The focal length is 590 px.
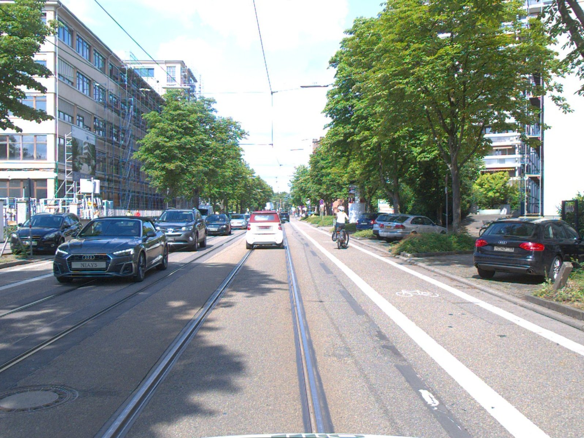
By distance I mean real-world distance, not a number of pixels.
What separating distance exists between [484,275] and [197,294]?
7.31 meters

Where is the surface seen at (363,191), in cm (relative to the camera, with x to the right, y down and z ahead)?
(627, -234, 5175)

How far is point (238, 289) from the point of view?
11811mm

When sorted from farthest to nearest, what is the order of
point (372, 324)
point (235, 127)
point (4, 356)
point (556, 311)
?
1. point (235, 127)
2. point (556, 311)
3. point (372, 324)
4. point (4, 356)

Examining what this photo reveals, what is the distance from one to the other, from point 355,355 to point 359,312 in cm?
276

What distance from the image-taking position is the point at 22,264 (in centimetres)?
1855

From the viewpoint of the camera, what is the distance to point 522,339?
740cm

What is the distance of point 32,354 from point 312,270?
31.4 ft

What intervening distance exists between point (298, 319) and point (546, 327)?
347cm

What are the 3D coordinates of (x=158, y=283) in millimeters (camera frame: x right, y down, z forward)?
(-2930, 1349, 12894)

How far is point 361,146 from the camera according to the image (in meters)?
42.0

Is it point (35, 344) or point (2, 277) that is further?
point (2, 277)

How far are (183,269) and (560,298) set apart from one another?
9522 millimetres

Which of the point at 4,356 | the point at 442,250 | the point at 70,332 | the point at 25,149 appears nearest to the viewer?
the point at 4,356

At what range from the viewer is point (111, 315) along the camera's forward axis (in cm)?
885

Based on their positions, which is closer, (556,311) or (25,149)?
(556,311)

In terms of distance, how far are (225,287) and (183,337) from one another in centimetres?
480

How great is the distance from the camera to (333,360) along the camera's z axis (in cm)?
614

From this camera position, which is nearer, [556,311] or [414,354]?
[414,354]

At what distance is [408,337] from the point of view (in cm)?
745

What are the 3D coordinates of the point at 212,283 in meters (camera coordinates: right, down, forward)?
(-1.71, 1.32, 12.66)

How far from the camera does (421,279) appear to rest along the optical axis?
45.5ft

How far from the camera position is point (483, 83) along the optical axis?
22.8 meters
